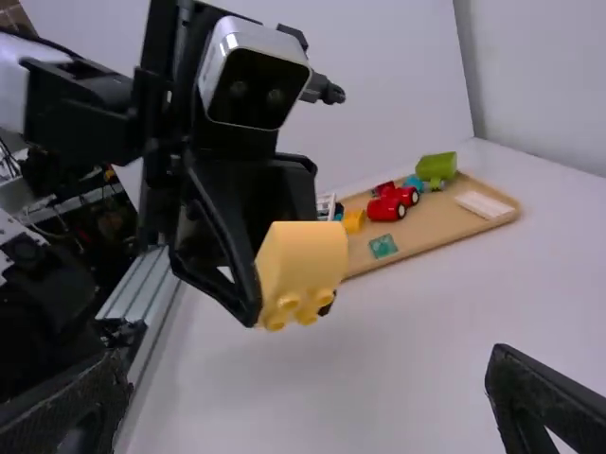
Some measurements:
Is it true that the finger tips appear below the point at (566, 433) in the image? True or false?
false
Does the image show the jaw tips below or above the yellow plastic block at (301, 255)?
below
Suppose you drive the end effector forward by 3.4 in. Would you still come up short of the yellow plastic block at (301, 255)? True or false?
false
